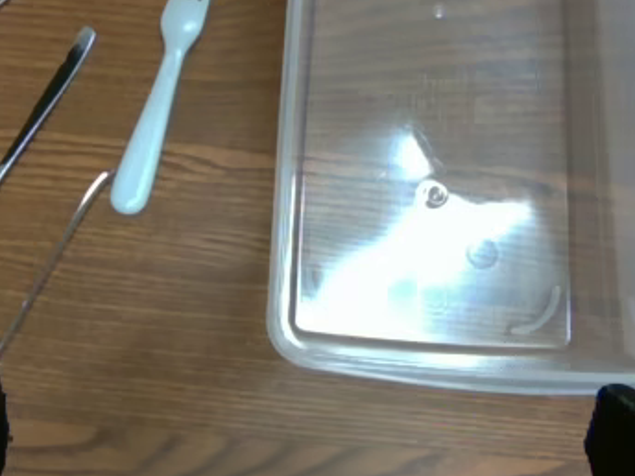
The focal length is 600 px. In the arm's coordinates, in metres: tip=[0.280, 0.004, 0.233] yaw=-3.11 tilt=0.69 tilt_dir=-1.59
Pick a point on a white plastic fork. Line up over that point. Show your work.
White plastic fork: pixel (150, 139)
Where the gripper would land: (281, 363)
Gap right in the picture ≈ -0.077 m
Gap up in the picture ≈ 0.122 m
Picture right, in the arm's axes = (cos(yaw), sin(yaw)) = (cos(-3.11), sin(-3.11)) = (-1.000, -0.032)
Picture up, in the arm's axes = (-sin(yaw), cos(yaw)) = (0.032, -1.000)
Move = gap right × picture right + gap up × picture up = -0.077 × (-1.000, -0.032) + 0.122 × (0.032, -1.000) = (0.081, -0.120) m
New position = tip + move = (0.280, 0.004) + (0.081, -0.120) = (0.361, -0.116) m
Length of the move = √(0.081² + (-0.120)²) = 0.145 m
Lined up before the move (within 0.02 m)? 0.145 ≥ 0.02, so no
